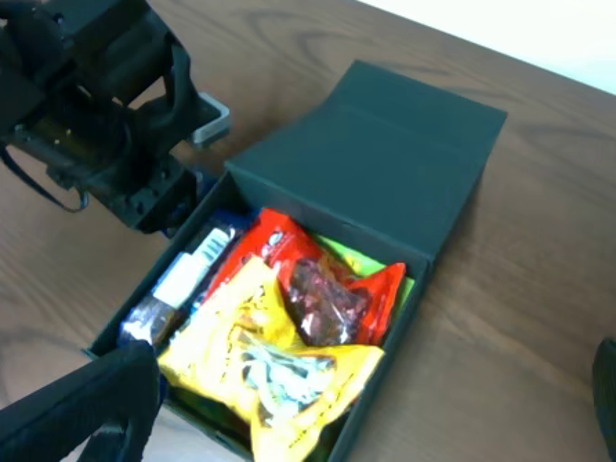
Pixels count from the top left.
- For the box near (368, 170), the stationary target, which direction must the yellow crinkled plastic packet be moved horizontally in the image?
= right
- In this photo, which way must the yellow crinkled plastic packet travel vertically to reach the box near (368, 170): up or down?
= up
